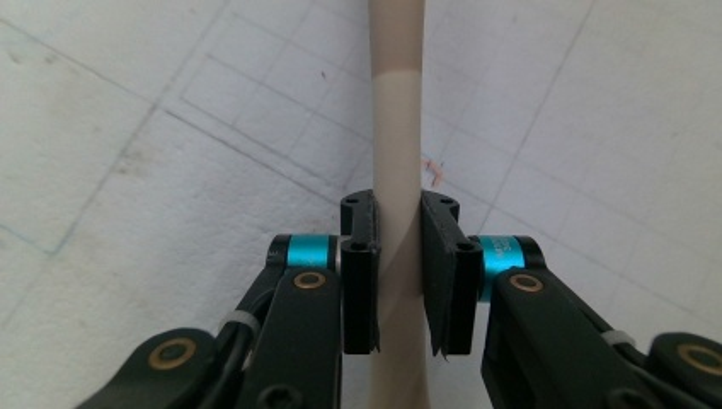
**Question:** How far away from the viewer does the mat at (x=128, y=171) sit?
Options: 7.4cm | 13.4cm
**Answer:** 13.4cm

**Question:** Which one is more distant from the lens: point (x=627, y=288) or the spoon handle at (x=401, y=171)?
Options: the spoon handle at (x=401, y=171) | point (x=627, y=288)
**Answer:** point (x=627, y=288)

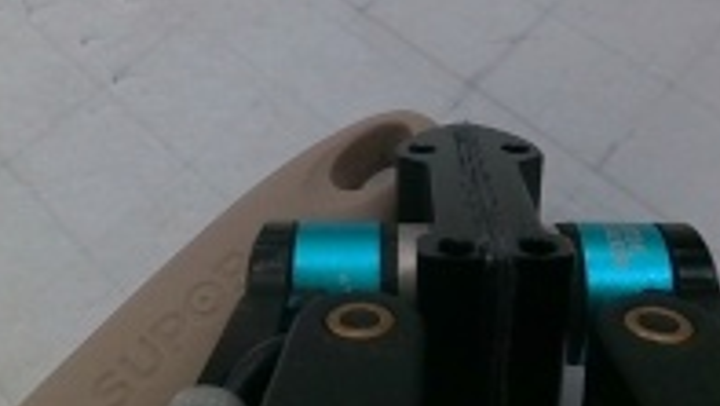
**Question:** How far away from the viewer does the handle at (x=155, y=349) sit?
Options: 9.1cm | 1.0cm | 4.3cm | 2.1cm
**Answer:** 9.1cm

**Question:** Which one is more distant from the lens: point (x=385, y=352) or point (x=696, y=195)?
Options: point (x=385, y=352) | point (x=696, y=195)
**Answer:** point (x=696, y=195)

